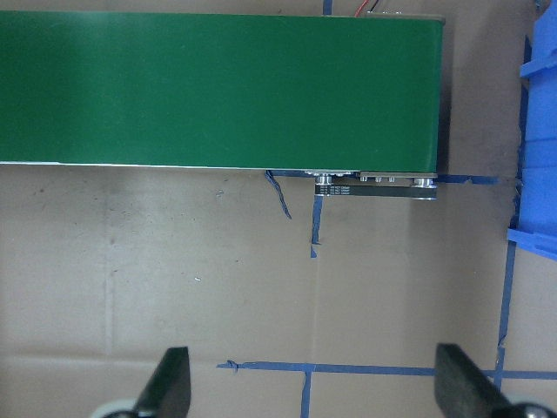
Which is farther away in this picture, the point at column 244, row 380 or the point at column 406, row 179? the point at column 244, row 380
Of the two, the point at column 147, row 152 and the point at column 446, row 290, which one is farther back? the point at column 446, row 290
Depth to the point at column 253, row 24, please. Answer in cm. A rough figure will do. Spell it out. forty centimetres
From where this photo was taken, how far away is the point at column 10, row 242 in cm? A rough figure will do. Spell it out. forty-eight centimetres
